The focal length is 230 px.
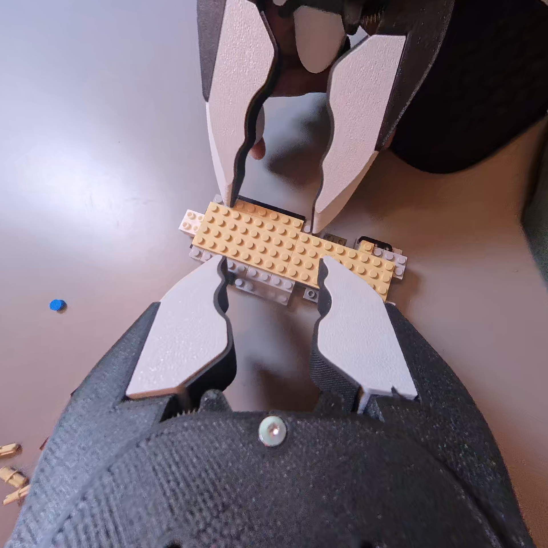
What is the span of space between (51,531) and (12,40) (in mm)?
367

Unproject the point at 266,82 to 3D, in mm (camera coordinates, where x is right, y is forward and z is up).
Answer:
(-3, 110, 92)

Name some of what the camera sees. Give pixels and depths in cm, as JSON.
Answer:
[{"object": "grey table", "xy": [88, 118], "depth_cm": 19.3}, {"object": "flat brick assembly", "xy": [284, 246], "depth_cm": 14.9}, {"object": "light grey bricks", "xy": [261, 275], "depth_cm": 15.3}]

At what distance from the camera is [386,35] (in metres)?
0.093

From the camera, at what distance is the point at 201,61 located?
111 millimetres

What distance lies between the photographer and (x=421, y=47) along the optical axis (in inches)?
3.65

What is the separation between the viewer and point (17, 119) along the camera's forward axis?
193mm

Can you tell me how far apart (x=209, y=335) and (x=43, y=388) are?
0.160 m

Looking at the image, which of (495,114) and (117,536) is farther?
(495,114)

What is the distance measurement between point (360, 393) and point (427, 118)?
20.6 centimetres

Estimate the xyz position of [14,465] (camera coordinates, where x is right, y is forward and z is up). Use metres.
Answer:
(-0.161, 0.143, -0.119)

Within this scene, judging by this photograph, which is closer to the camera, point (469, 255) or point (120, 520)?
point (120, 520)

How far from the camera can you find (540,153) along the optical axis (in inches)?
7.30

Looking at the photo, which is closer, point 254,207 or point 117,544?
point 117,544

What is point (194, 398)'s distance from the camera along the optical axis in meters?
0.065

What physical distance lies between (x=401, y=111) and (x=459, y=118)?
0.113 m

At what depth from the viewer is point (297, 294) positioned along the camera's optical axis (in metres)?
0.164

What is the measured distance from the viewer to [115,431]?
5.3 cm
